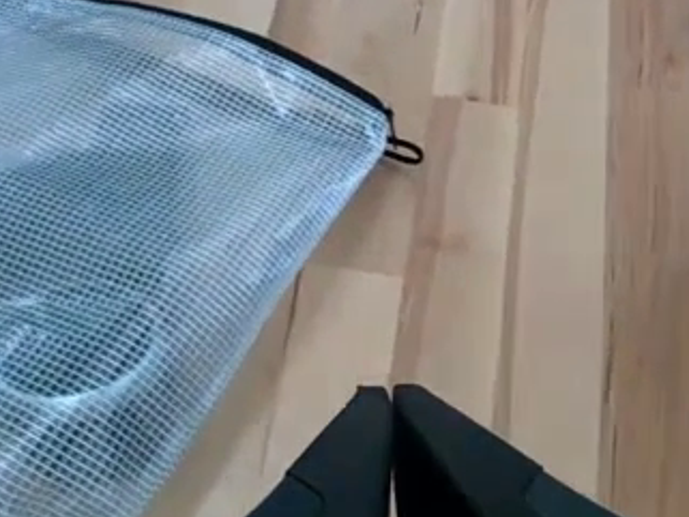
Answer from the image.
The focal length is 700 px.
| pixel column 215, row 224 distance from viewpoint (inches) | 10.7 |
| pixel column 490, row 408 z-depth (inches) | 11.2 |
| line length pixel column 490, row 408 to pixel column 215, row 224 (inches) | 5.3 |
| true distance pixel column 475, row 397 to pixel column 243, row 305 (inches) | 4.1 |
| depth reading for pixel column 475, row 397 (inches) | 11.2 |
